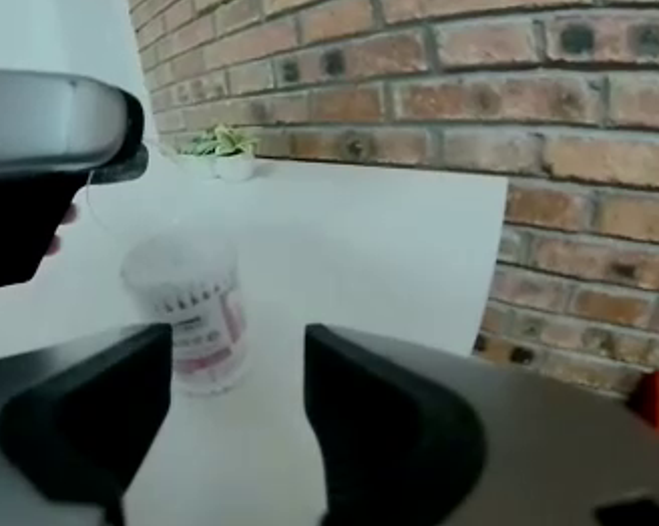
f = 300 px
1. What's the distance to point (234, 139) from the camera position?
It's about 38.6 centimetres away.
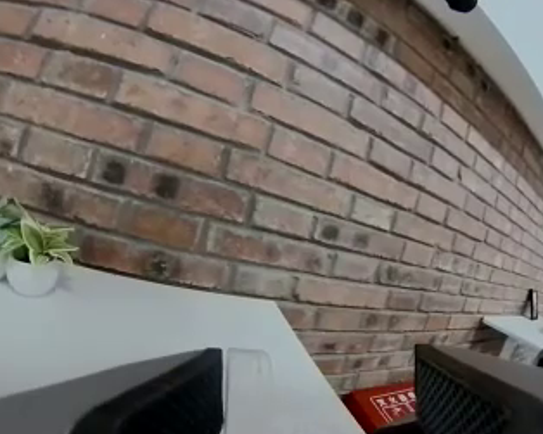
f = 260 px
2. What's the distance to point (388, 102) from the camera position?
It's about 46.9 centimetres away.
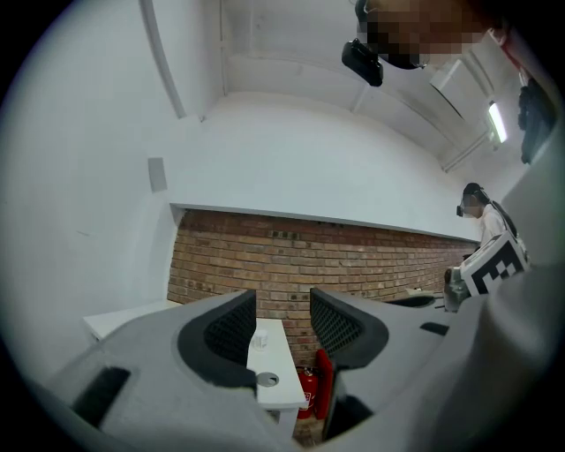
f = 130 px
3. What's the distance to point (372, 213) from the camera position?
It's about 89.9 centimetres away.
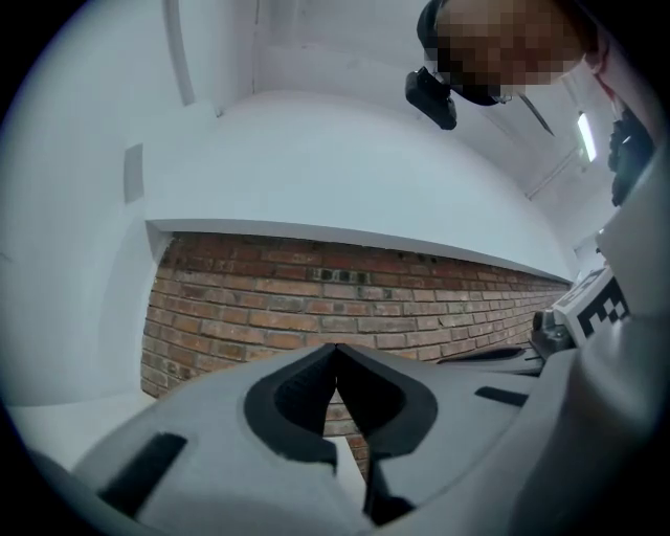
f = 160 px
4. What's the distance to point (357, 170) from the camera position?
It's about 61.5 centimetres away.
